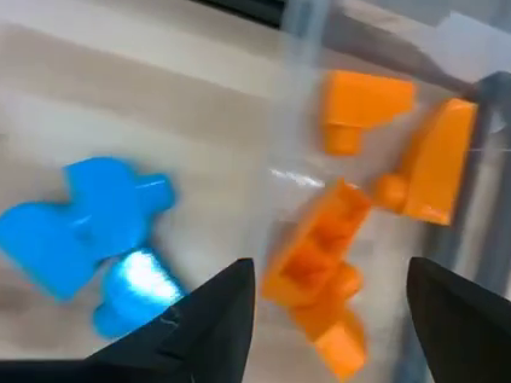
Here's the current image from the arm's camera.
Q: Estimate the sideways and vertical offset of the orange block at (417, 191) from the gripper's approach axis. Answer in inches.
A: You'd move 3.0 inches right and 1.4 inches down.
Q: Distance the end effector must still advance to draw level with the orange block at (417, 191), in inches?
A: About 7.5 inches.
